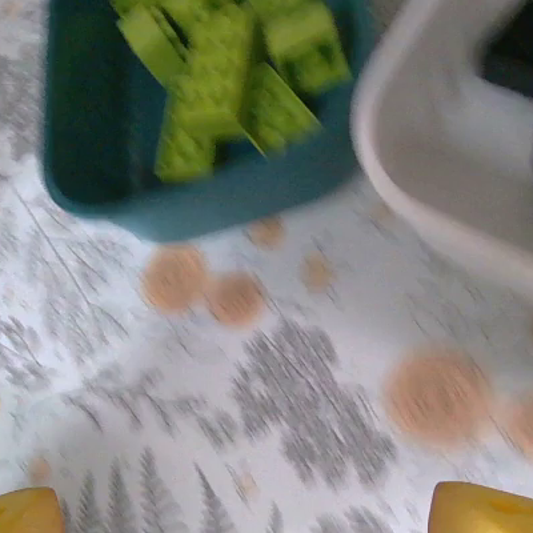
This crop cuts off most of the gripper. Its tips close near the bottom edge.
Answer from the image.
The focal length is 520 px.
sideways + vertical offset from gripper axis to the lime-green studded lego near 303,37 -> right by 3.1cm, up by 8.7cm
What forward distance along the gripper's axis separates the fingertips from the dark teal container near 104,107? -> approximately 25.9cm
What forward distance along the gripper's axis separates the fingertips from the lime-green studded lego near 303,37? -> approximately 21.0cm
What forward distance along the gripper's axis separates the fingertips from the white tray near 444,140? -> approximately 17.7cm
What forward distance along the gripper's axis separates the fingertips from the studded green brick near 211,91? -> approximately 21.7cm
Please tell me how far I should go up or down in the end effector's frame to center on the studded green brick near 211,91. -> up by 6.3cm
